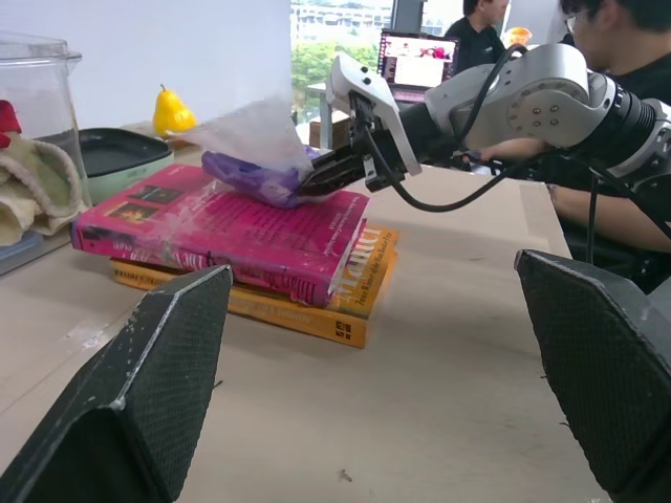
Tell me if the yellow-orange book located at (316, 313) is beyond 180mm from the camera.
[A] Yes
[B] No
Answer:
[A] Yes
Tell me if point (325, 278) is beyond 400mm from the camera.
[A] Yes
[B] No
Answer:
[B] No
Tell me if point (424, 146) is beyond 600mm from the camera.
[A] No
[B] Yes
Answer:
[A] No
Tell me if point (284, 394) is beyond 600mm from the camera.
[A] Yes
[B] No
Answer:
[B] No
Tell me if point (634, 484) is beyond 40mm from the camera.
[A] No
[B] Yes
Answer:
[B] Yes
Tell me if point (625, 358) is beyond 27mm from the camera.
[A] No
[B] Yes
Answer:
[B] Yes
